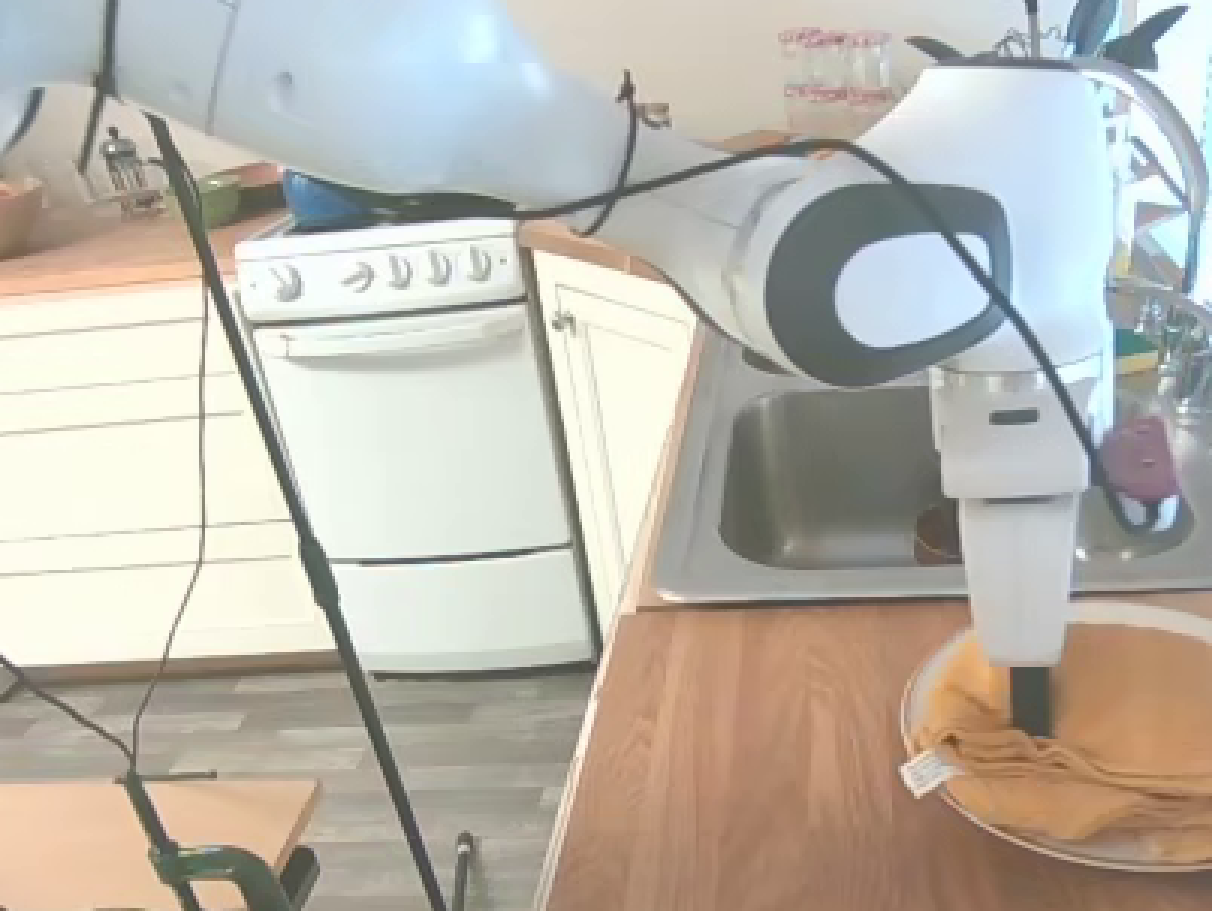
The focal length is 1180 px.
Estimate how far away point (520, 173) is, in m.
0.53
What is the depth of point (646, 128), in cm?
55.7
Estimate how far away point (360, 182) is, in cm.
44.3
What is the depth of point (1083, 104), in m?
0.50
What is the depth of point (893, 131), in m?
0.50
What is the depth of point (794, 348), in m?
0.50
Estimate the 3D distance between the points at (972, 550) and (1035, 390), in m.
0.08
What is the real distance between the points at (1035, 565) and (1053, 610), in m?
0.02
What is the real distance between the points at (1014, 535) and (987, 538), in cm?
1.2
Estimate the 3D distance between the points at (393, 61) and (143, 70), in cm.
8.4
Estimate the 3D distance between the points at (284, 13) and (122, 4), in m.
0.05
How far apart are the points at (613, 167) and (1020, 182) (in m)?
0.19
